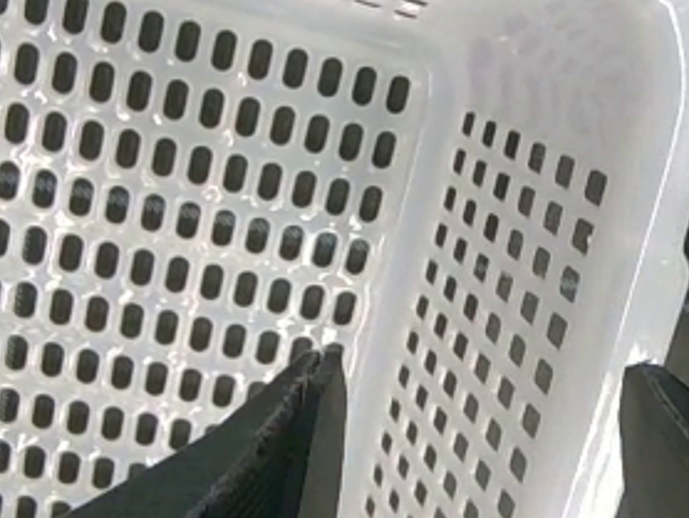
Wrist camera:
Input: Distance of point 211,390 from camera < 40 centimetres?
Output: yes
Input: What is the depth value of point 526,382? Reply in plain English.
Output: Point 526,382 is at a depth of 20.7 centimetres.
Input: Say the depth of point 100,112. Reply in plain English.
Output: Looking through the camera, point 100,112 is about 26.9 centimetres away.
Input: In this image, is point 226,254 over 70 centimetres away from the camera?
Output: no
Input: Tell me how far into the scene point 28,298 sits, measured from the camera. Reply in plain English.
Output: The camera is separated from point 28,298 by 28.5 centimetres.
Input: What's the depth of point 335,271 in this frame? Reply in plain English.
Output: Point 335,271 lies at roughly 28.2 centimetres from the camera.
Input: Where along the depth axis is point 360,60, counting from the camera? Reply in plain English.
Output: Measured from the camera, point 360,60 is 26.8 centimetres away.
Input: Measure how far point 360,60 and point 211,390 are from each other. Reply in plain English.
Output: From point 360,60 to point 211,390 it is 10.3 centimetres.
